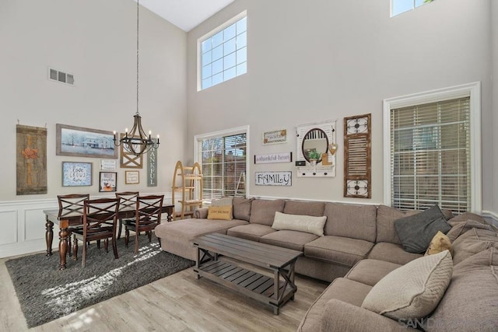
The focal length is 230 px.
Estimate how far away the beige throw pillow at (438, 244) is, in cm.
190.6
